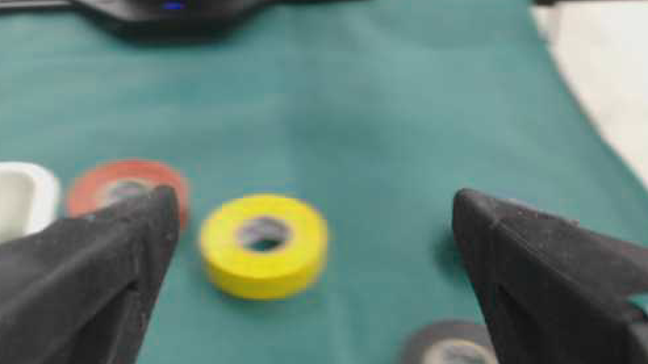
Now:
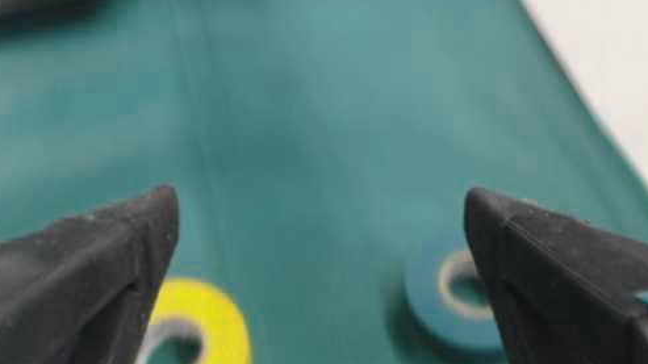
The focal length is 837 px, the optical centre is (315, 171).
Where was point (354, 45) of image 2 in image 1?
[425, 77]
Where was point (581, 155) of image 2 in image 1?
[601, 164]
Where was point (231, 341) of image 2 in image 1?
[314, 234]
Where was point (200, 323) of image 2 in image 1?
[287, 221]
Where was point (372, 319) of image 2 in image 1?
[424, 245]
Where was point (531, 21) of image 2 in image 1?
[568, 77]
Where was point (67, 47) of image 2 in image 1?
[200, 55]
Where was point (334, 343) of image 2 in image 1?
[392, 256]
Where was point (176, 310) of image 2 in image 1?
[273, 212]
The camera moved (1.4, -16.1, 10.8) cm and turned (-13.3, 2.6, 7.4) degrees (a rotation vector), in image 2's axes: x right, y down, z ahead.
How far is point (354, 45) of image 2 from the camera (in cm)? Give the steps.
In image 1: (425, 77)
Lens distortion: small
Corrected for the turn = (425, 77) rotated by (13.3, -2.6, -7.4) degrees = (365, -139)
Parallax in y = -139 - 45 = -184 px
Pixels from centre = -139 - 171 = -310 px
Depth = (focal length · move down - pixels from centre · move ahead) / parallax = (837 · (-16.1) - (-310) · 10.8) / (-184) = (-13475.7 - (-3348)) / (-184) = -10127.7 / (-184) = 55.0 cm
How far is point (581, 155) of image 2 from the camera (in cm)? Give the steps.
In image 1: (601, 164)
Lens distortion: small
Corrected for the turn = (601, 164) rotated by (13.3, -2.6, -7.4) degrees = (552, -68)
Parallax in y = -68 - 155 = -223 px
Pixels from centre = -68 - 171 = -239 px
Depth = (focal length · move down - pixels from centre · move ahead) / parallax = (837 · (-16.1) - (-239) · 10.8) / (-223) = (-13475.7 - (-2581.2)) / (-223) = -10894.5 / (-223) = 48.9 cm
